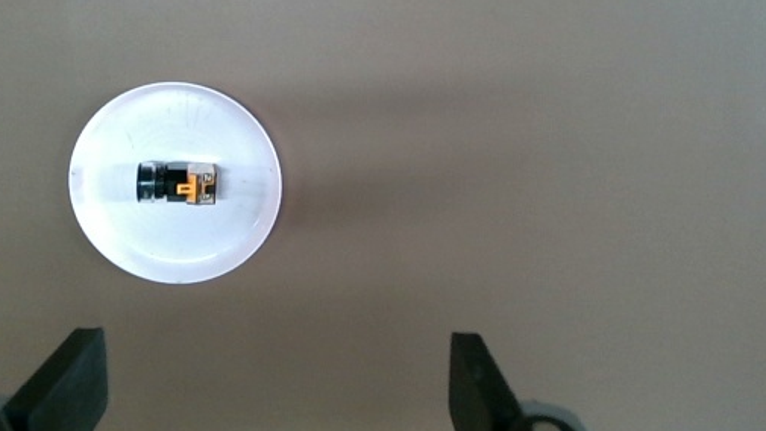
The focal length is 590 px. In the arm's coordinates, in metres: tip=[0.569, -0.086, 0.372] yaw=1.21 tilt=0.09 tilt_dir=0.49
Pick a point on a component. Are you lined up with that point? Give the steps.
Component: pixel (182, 182)
Spot straight below the gripper: (278, 128)
Error right in the image ≈ -0.082 m
Error up in the image ≈ -0.040 m
Image right, in the arm's axes = (cos(yaw), sin(yaw)) = (cos(1.21), sin(1.21)) = (0.353, 0.936)
Image up, in the arm's axes = (-sin(yaw), cos(yaw)) = (-0.936, 0.353)
Move = error right × image right + error up × image up = -0.082 × (0.353, 0.936) + (-0.040) × (-0.936, 0.353) = (0.008, -0.091) m
Goal = tip + move = (0.569, -0.086) + (0.008, -0.091) = (0.577, -0.177) m
Distance to move = √(0.008² + (-0.091)²) = 0.091 m
Lined up (within 0.02 m)? 0.091 ≥ 0.02, so no
